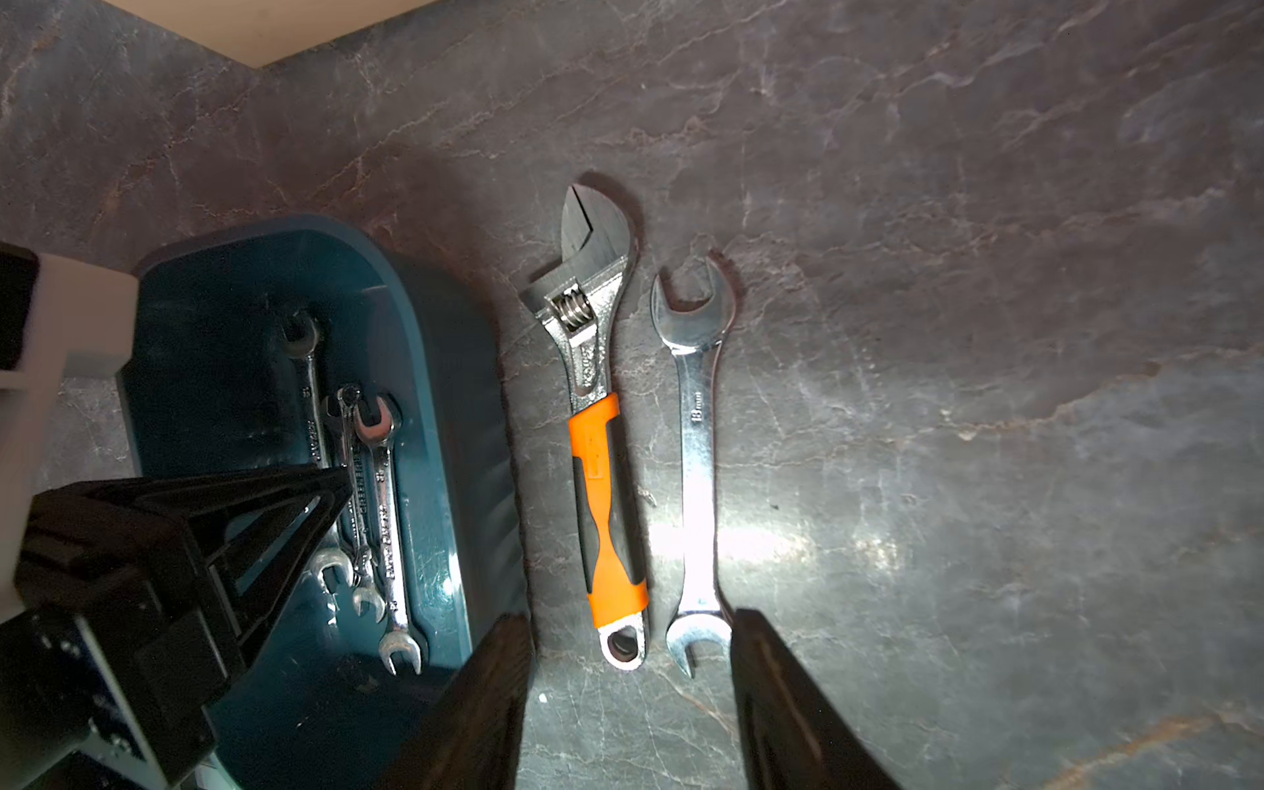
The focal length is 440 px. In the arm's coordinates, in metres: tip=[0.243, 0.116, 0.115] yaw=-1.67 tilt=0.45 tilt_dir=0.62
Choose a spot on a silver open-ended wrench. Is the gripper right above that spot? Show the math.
Silver open-ended wrench: at (698, 465)
Where the gripper would land: (699, 484)
Gap right in the image ≈ 0.000 m
Gap up in the image ≈ 0.008 m
Image right, in the arm's axes = (cos(yaw), sin(yaw)) = (cos(-1.67), sin(-1.67)) = (-0.099, -0.995)
Image up, in the arm's axes = (-sin(yaw), cos(yaw)) = (0.995, -0.099)
Move = gap right × image right + gap up × image up = 0.000 × (-0.099, -0.995) + 0.008 × (0.995, -0.099) = (0.008, -0.001) m
Goal = tip + move = (0.243, 0.116) + (0.008, -0.001) = (0.251, 0.115) m
Distance to move = √(0.008² + (-0.001)²) = 0.008 m
Lined up (within 0.02 m)? 0.008 < 0.02, so yes
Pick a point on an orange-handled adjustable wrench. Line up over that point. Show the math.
Orange-handled adjustable wrench: at (601, 479)
Where the gripper would land: (699, 484)
Gap right in the image ≈ -0.040 m
Gap up in the image ≈ 0.001 m
Image right, in the arm's axes = (cos(yaw), sin(yaw)) = (cos(-1.67), sin(-1.67)) = (-0.099, -0.995)
Image up, in the arm's axes = (-sin(yaw), cos(yaw)) = (0.995, -0.099)
Move = gap right × image right + gap up × image up = -0.040 × (-0.099, -0.995) + 0.001 × (0.995, -0.099) = (0.005, 0.040) m
Goal = tip + move = (0.243, 0.116) + (0.005, 0.040) = (0.248, 0.156) m
Distance to move = √(0.005² + 0.040²) = 0.040 m
Lined up to begin with (within 0.02 m)? 0.040 ≥ 0.02, so no
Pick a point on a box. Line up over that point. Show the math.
Box: at (438, 382)
Where the gripper would land: (699, 484)
Gap right in the image ≈ -0.083 m
Gap up in the image ≈ 0.044 m
Image right, in the arm's axes = (cos(yaw), sin(yaw)) = (cos(-1.67), sin(-1.67)) = (-0.099, -0.995)
Image up, in the arm's axes = (-sin(yaw), cos(yaw)) = (0.995, -0.099)
Move = gap right × image right + gap up × image up = -0.083 × (-0.099, -0.995) + 0.044 × (0.995, -0.099) = (0.052, 0.078) m
Goal = tip + move = (0.243, 0.116) + (0.052, 0.078) = (0.295, 0.194) m
Distance to move = √(0.052² + 0.078²) = 0.094 m
Lined up to begin with (within 0.02 m)? 0.094 ≥ 0.02, so no
